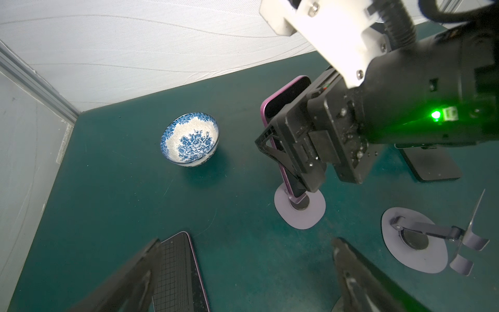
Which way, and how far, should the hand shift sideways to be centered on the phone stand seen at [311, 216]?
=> Estimate: 11.2 cm to the right.
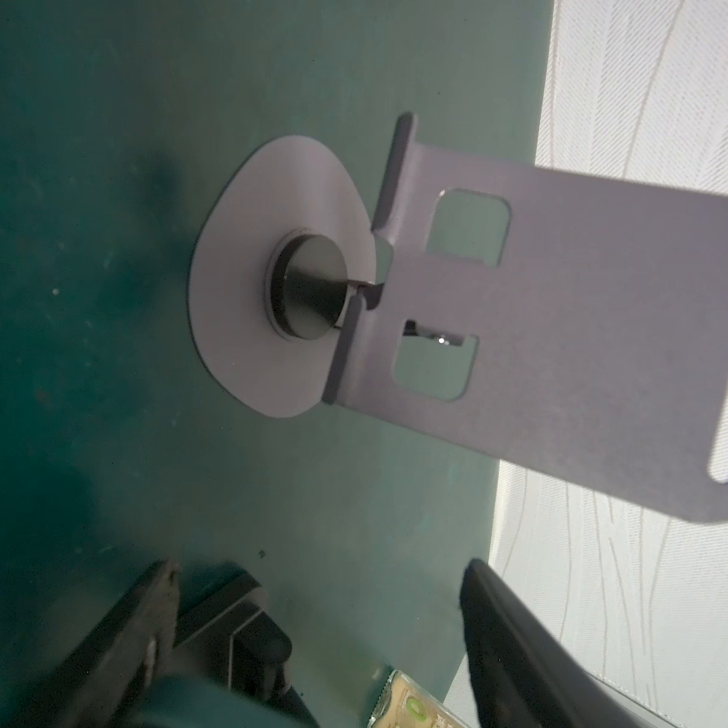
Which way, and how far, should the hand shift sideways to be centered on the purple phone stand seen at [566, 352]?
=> Estimate: 5.1 cm to the right.
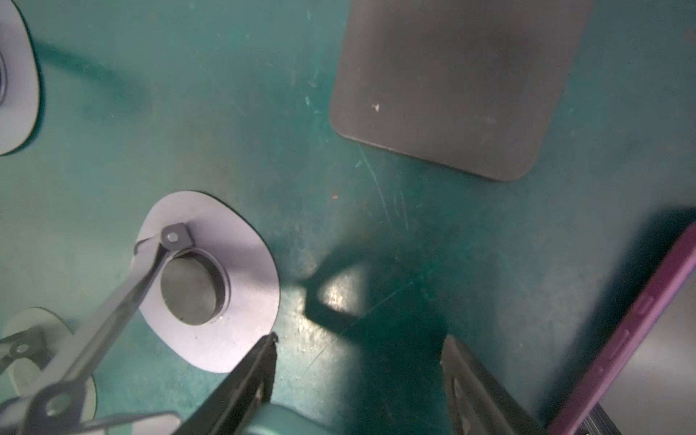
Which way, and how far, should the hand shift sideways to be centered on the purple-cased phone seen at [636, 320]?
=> Estimate: 8.6 cm to the right.
